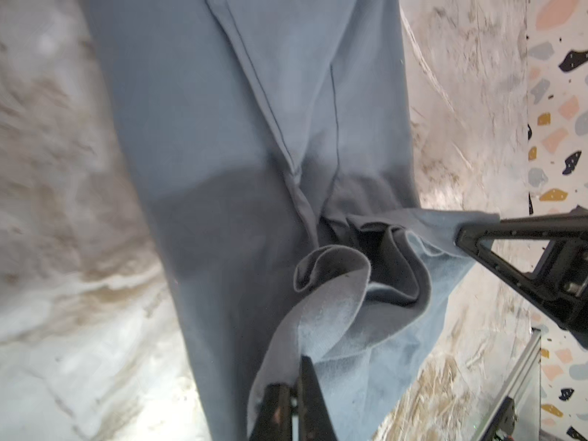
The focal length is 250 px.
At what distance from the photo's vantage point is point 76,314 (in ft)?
0.38

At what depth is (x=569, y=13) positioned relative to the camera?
0.44 meters

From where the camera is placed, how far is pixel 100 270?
0.12 metres

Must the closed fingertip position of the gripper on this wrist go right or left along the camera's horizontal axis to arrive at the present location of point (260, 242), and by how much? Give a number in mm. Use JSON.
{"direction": "left", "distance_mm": 20}

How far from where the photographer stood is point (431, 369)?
0.972ft

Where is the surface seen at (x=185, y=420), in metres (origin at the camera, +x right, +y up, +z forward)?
(-0.064, -0.110, 0.142)

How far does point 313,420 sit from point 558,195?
69.5cm

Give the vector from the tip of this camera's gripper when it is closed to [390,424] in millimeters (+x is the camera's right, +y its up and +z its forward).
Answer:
(102, -148, 161)

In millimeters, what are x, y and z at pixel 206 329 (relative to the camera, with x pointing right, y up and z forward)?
(-50, -59, 141)

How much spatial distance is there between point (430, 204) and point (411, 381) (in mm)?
181

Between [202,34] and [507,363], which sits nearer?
[202,34]

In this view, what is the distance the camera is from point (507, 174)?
1.381 ft

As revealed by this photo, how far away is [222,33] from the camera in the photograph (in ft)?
0.43

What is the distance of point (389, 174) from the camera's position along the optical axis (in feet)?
0.74

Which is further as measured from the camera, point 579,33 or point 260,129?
point 579,33

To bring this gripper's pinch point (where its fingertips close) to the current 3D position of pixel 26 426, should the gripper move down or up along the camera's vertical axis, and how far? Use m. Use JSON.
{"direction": "down", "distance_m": 0.030}

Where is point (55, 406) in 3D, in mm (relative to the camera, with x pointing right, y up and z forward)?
(-109, -79, 111)

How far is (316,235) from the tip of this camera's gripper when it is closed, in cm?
8.5

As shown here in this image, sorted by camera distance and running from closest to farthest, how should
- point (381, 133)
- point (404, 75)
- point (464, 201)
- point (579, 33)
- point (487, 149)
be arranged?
point (381, 133) → point (404, 75) → point (464, 201) → point (487, 149) → point (579, 33)

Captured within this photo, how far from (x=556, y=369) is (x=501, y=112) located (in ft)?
1.90

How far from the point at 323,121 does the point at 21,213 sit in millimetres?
162

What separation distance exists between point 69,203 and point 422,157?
295mm

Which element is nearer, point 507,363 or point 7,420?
point 7,420

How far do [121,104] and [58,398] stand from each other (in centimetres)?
13.0

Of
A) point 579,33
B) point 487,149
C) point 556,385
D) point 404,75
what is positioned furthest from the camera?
point 556,385

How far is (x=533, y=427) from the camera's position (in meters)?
0.56

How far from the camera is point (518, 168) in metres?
0.45
